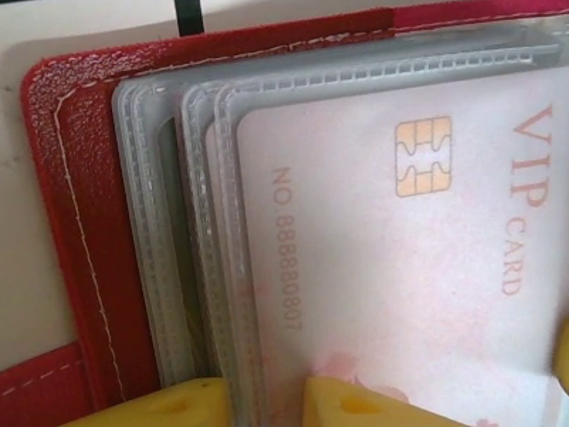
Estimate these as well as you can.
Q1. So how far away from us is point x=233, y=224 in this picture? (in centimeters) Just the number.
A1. 8.1

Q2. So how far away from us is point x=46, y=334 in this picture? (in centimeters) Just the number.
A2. 8.0

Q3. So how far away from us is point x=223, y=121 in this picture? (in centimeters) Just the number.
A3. 7.5

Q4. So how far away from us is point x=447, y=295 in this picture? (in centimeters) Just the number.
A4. 10.2

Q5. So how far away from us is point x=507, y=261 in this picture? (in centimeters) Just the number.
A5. 10.3

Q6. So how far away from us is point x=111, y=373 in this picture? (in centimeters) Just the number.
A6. 8.5

